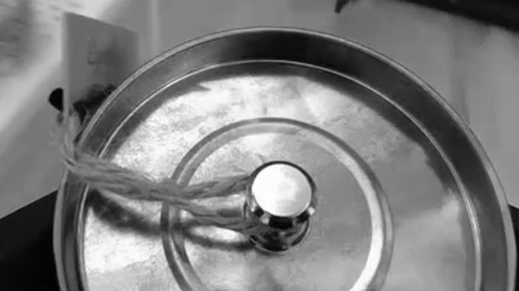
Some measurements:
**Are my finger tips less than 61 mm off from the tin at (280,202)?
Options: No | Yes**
Yes

